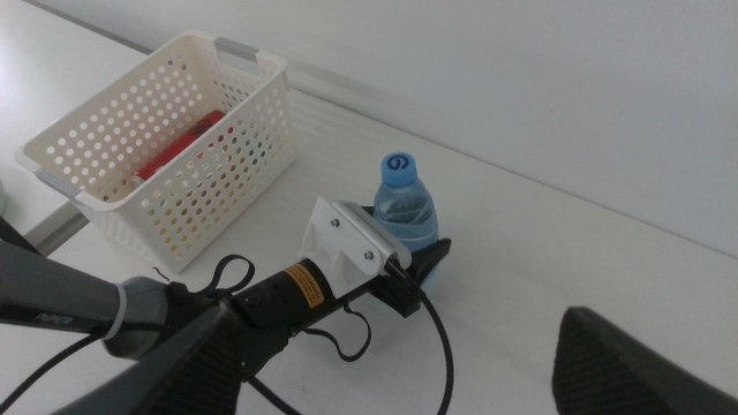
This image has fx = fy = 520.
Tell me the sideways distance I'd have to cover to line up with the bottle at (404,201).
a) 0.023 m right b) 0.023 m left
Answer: a
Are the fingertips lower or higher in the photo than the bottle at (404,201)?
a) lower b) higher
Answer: a
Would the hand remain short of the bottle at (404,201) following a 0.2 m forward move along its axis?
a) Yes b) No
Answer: a
